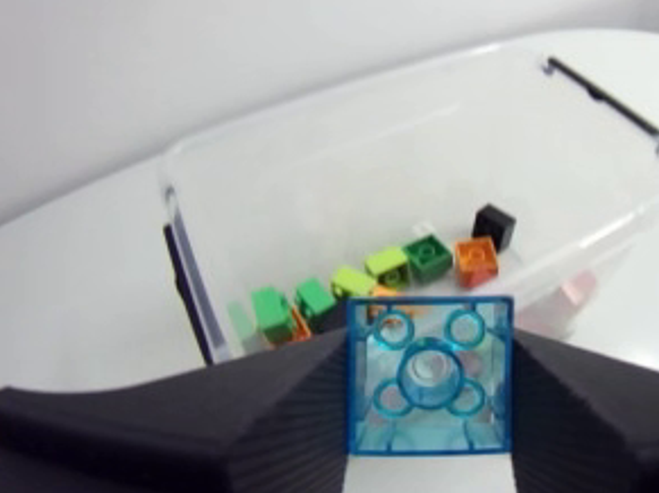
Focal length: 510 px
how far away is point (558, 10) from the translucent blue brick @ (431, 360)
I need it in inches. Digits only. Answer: 32.6
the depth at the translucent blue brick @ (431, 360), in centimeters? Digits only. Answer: 10.0
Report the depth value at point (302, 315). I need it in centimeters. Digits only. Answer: 38.4
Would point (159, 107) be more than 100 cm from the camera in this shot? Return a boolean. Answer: False
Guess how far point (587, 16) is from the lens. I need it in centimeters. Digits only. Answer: 76.1
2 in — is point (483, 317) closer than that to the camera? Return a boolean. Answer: False
